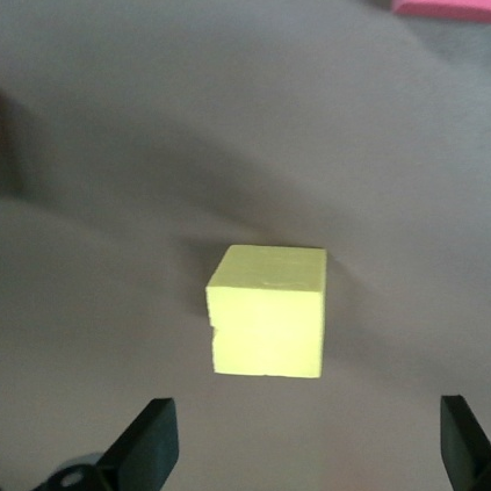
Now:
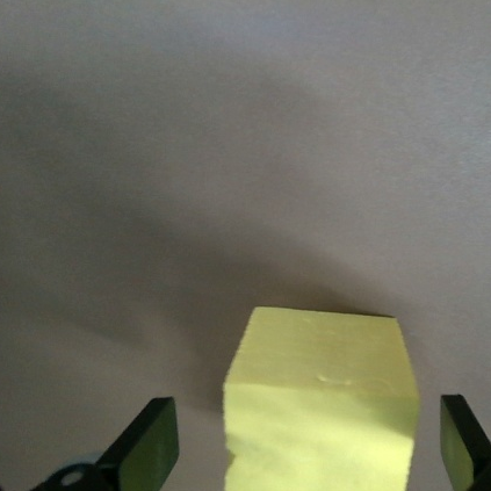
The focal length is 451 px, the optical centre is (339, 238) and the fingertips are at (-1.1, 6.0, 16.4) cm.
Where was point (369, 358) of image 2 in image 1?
[297, 271]
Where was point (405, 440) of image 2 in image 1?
[316, 318]
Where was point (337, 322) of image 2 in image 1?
[283, 252]
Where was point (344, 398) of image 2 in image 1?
[278, 293]
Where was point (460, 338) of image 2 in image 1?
[370, 262]
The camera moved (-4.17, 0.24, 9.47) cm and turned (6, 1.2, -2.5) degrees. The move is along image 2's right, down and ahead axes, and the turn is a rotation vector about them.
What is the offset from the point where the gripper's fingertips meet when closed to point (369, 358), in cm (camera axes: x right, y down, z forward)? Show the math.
Match in image 1: (297, 271)
Lens distortion: small
Without the rotation = (297, 271) rotated by (-6, -1.2, 2.5) degrees = (284, 317)
Shift in x = 284 - 369 = -85 px
Pixels from centre = 284 - 339 = -55 px
Depth = (focal length * move right - pixels from centre * move ahead) / shift = (451 * (-4.17) - (-55) * 9.47) / (-85) = (-1880.67 - (-520.85)) / (-85) = -1359.82 / (-85) = 16.0 cm
Right of the camera = (x - centre x) * depth / focal length = (369 - 339) * 16.0 / 451 = 1.1 cm
Down from the camera = (y - centre y) * depth / focal length = (358 - 238) * 16.0 / 451 = 4.3 cm
Offset = (right, down, depth) - fingertips = (1.1, 4.3, 16.0) - (-1.1, 6.0, 16.4) = (2.2, -1.7, -0.4) cm
Between the fingers? maybe
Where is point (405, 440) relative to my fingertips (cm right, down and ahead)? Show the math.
Match in image 1: (316, 318)
Lens distortion: small
Without the rotation = (316, 318) rotated by (-6, -1.2, 2.5) degrees = (301, 367)
Shift in x = 301 - 405 = -104 px
Pixels from centre = 301 - 339 = -38 px
Depth = (focal length * move right - pixels from centre * move ahead) / shift = (451 * (-4.17) - (-38) * 9.47) / (-104) = (-1880.67 - (-359.86)) / (-104) = -1520.81 / (-104) = 14.6 cm
Right of the camera = (x - centre x) * depth / focal length = (405 - 339) * 14.6 / 451 = 2.1 cm
Down from the camera = (y - centre y) * depth / focal length = (440 - 238) * 14.6 / 451 = 6.5 cm
Offset = (right, down, depth) - fingertips = (2.1, 6.5, 14.6) - (-1.1, 6.0, 16.4) = (3.2, 0.5, -1.8) cm
Between the fingers? maybe
